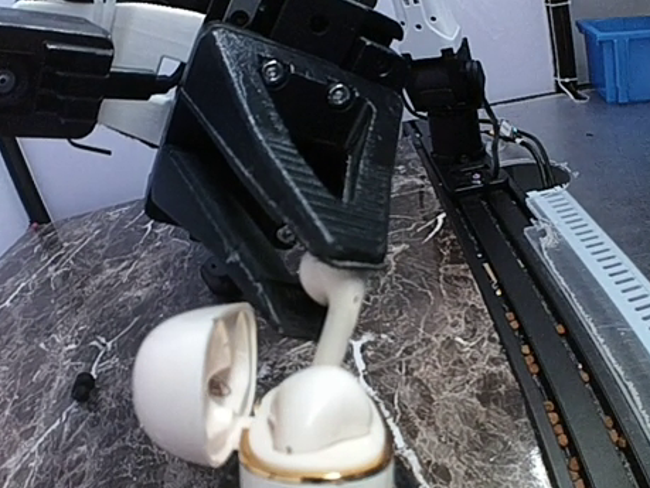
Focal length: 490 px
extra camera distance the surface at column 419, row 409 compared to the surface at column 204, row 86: 16 cm
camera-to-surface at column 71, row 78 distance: 12 cm
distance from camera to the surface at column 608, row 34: 58 cm
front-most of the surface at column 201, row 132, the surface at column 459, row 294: the surface at column 201, row 132
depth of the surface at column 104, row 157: 82 cm
